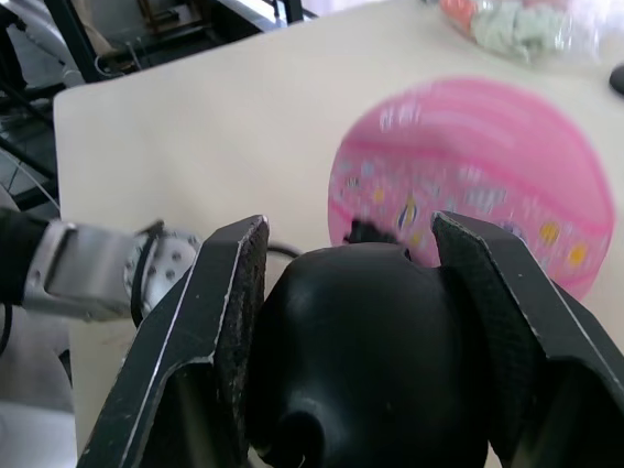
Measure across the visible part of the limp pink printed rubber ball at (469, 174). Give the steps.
Real span ≈ 16.6 cm
Endpoints: (341, 146), (612, 207)
Span in pixels = √((612 - 341)² + (207 - 146)²) = 278 px
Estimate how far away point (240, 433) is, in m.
0.063
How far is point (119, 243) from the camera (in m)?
0.288
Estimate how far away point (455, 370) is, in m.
0.065
